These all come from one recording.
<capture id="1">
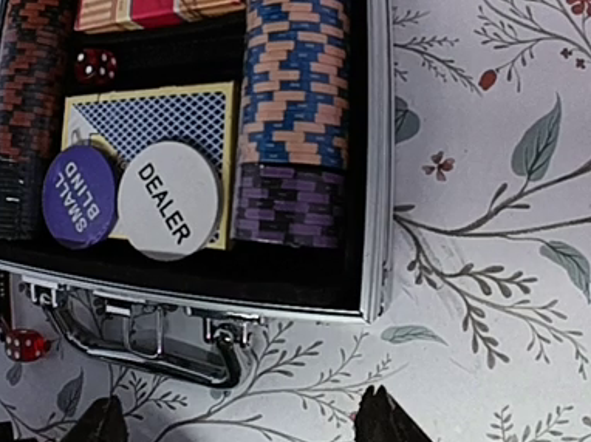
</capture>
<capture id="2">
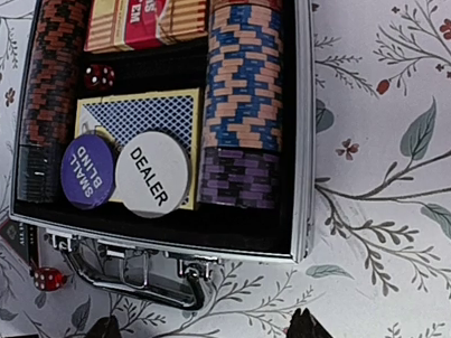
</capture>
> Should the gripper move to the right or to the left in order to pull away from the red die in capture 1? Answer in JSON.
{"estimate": "right"}
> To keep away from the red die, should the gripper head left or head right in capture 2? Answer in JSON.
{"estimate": "right"}
